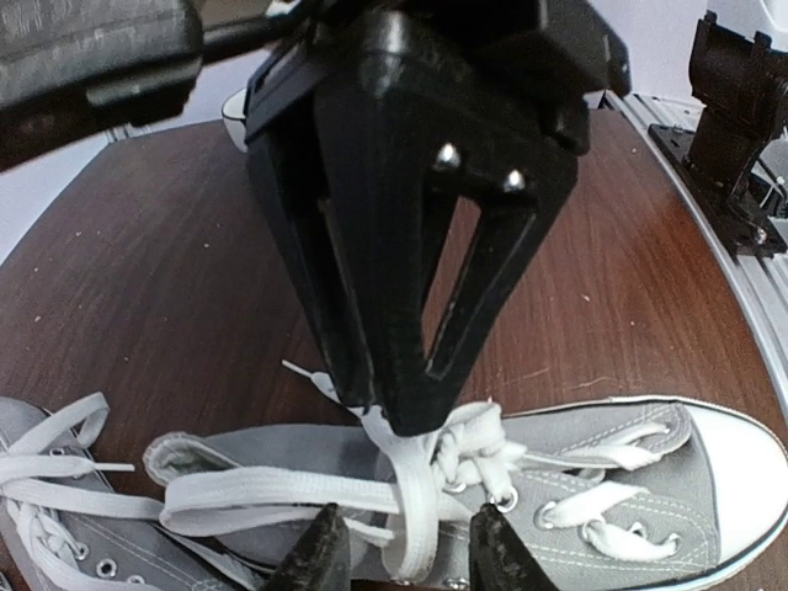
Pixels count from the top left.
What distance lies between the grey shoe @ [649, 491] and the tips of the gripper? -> 3.2 inches
